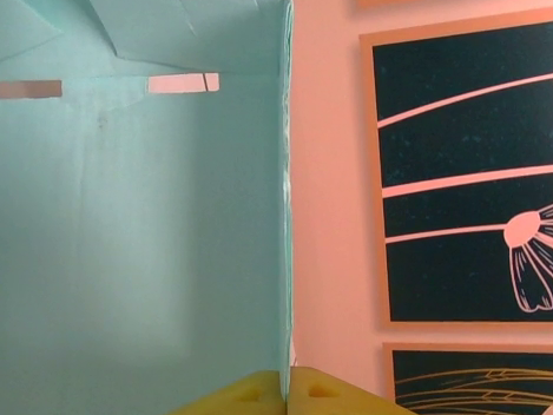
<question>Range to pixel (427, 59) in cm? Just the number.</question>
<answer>42.1</answer>
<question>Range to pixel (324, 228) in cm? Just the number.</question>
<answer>50.7</answer>
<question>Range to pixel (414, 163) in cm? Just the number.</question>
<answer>46.2</answer>
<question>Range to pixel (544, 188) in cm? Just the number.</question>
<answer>44.6</answer>
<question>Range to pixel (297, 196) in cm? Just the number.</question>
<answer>49.7</answer>
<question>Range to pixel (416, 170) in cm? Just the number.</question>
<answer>46.4</answer>
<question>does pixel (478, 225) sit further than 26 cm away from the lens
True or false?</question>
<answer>true</answer>
